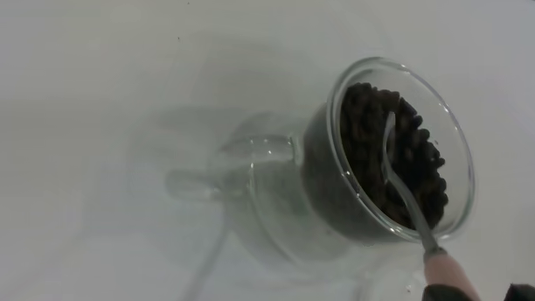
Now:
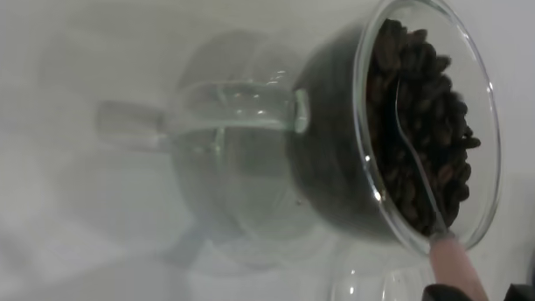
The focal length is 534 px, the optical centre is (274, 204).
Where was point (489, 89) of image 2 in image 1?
[454, 124]
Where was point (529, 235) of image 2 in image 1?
out of view
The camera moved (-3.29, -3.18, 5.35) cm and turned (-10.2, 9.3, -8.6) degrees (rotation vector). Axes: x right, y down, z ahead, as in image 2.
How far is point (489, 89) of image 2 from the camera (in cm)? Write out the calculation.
Match in image 1: (454, 124)
Lens distortion: small
Corrected for the turn = (454, 124) rotated by (10.2, -9.3, 8.6) degrees = (384, 51)
Shift in x = 384 - 489 = -105 px
Pixels from centre = 384 - 274 = 110 px
Depth = (focal length * move right - pixels from centre * move ahead) / shift = (534 * (-3.29) - 110 * 5.35) / (-105) = (-1756.86 - 588.5) / (-105) = -2345.36 / (-105) = 22.3 cm
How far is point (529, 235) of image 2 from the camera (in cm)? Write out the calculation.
Match in image 1: out of view, so can't triangulate
Depth ≈ 41.0 cm
